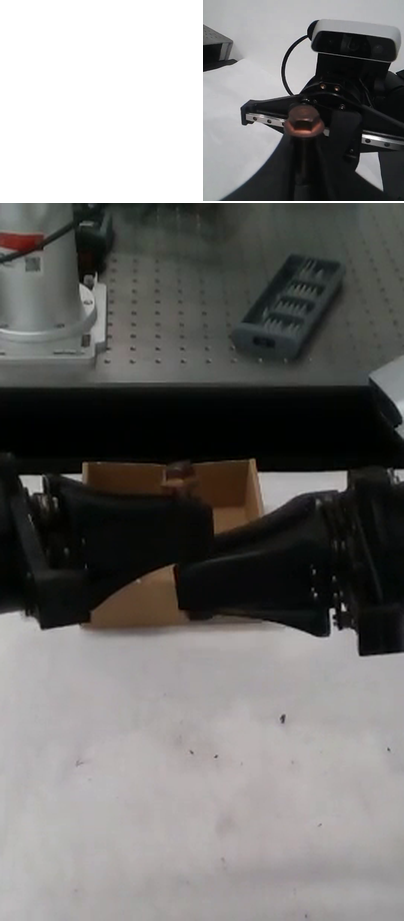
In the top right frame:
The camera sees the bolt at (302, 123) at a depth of 10 cm.
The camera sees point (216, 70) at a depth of 67 cm.
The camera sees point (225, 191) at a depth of 34 cm.
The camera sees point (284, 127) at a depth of 11 cm.
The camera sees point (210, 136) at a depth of 43 cm.
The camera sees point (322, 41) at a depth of 18 cm.
